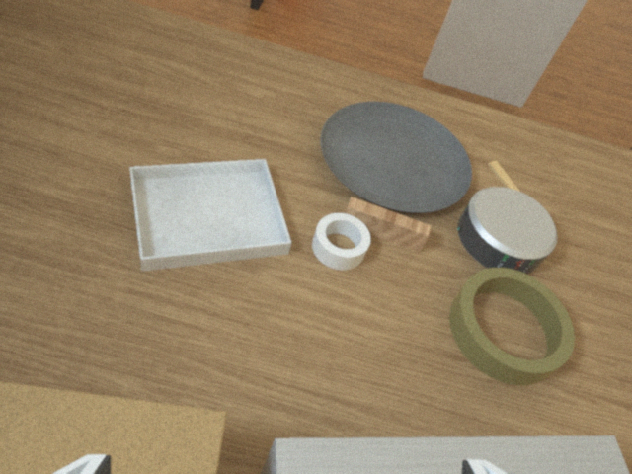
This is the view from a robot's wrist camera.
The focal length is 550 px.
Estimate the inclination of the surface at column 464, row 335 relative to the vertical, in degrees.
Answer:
Approximately 1°.
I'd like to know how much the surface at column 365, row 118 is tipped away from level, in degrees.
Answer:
Approximately 21°.
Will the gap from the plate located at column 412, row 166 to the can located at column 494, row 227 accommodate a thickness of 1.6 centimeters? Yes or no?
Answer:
No.
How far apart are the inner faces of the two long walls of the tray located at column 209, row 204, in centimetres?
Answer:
Approximately 9.5 centimeters.
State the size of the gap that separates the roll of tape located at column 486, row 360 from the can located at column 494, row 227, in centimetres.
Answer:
Approximately 0.8 centimeters.
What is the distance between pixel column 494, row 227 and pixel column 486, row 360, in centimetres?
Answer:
Approximately 12.5 centimeters.
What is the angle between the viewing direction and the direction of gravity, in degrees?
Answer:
Approximately 40°.
